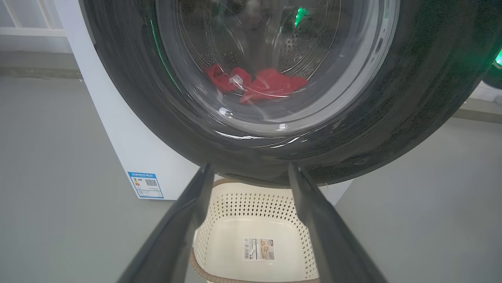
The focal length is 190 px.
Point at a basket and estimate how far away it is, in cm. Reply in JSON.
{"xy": [251, 211], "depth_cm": 55.4}
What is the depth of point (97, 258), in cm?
40.2
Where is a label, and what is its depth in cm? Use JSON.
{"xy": [259, 246], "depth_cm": 49.7}
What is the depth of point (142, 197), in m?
0.51
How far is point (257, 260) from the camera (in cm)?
47.0
